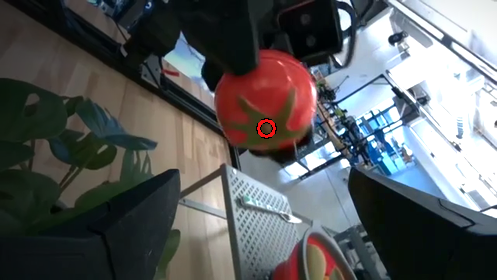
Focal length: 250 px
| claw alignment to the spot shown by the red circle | 0.2 centimeters to the left, 1.8 centimeters up |
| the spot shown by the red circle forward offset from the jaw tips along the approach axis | 1.8 centimeters |
